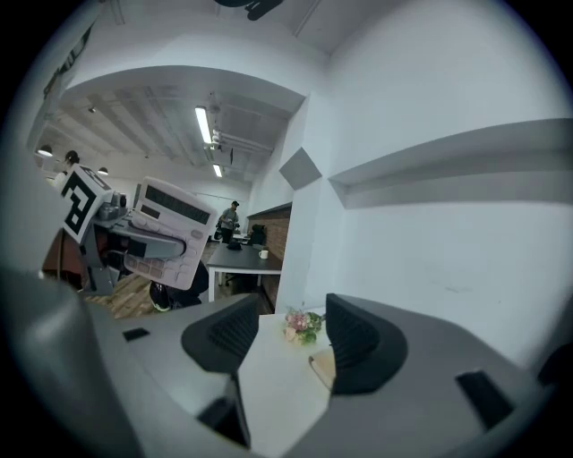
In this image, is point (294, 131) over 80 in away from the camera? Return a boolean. false
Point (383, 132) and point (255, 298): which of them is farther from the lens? point (383, 132)
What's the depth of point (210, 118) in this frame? 82.0 in
